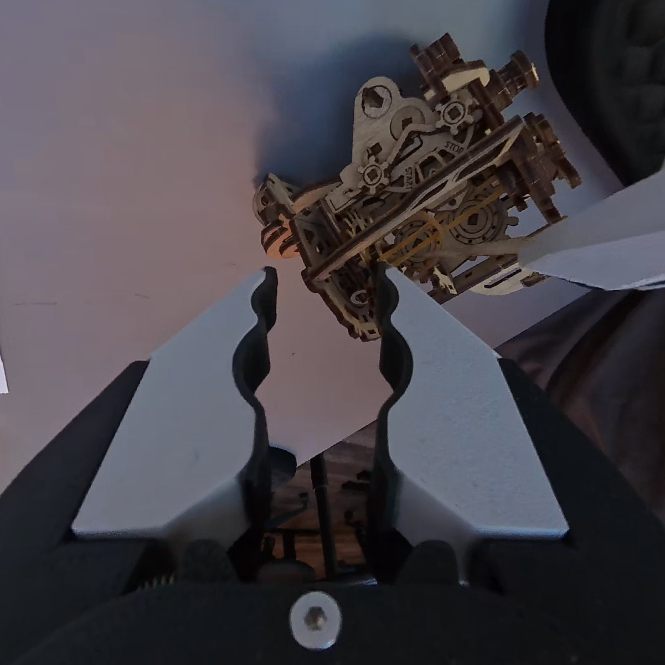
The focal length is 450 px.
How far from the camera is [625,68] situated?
0.497ft

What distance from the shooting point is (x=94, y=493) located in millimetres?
69

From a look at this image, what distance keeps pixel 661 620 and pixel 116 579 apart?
67mm

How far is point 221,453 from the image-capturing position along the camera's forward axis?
75 millimetres

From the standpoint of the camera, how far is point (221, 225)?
202 mm

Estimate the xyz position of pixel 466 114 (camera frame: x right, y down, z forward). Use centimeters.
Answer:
(4.0, -6.6, 13.0)

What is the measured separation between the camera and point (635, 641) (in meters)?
0.054

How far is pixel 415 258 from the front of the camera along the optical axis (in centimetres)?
15.2

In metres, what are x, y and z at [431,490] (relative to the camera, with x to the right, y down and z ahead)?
(0.015, 0.024, 0.069)

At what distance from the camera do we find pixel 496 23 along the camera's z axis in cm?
15.0

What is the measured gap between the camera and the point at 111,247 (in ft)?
0.662

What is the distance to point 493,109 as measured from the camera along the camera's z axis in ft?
0.422

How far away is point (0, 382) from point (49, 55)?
0.689 feet

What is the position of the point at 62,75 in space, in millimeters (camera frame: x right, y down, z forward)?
(-89, -85, 141)
